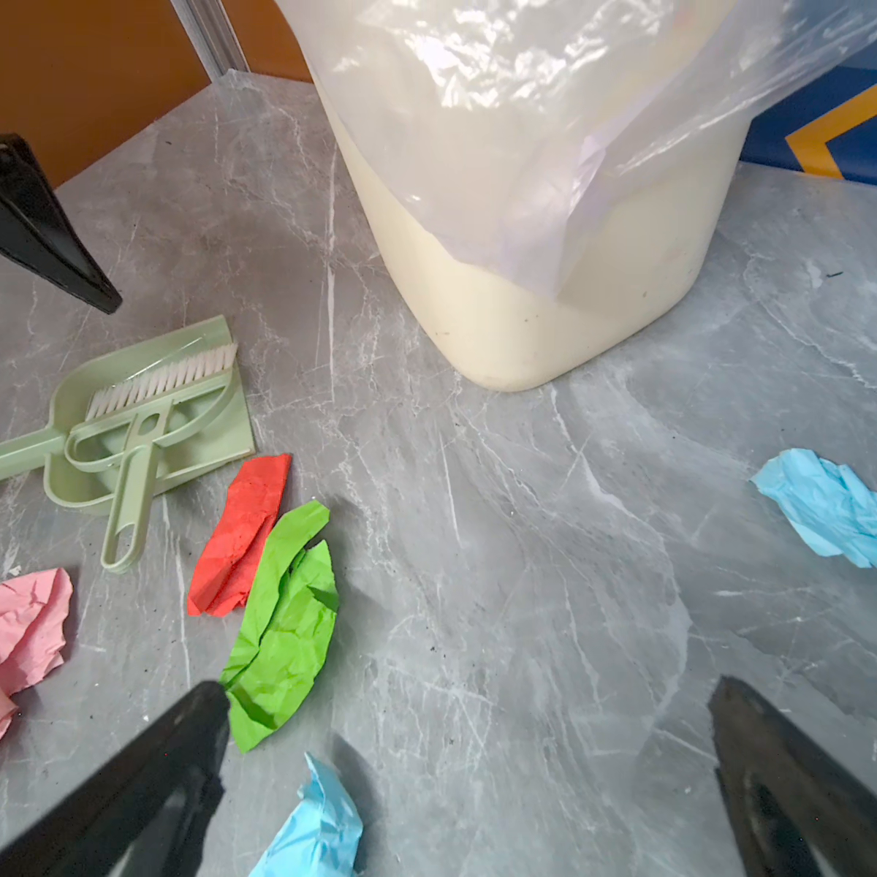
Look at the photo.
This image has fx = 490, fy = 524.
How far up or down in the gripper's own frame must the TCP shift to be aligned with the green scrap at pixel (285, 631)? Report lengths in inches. 3.8 inches down.
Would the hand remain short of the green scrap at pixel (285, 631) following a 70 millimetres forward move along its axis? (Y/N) Y.
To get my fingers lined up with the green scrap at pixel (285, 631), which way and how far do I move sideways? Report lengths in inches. 3.3 inches left.
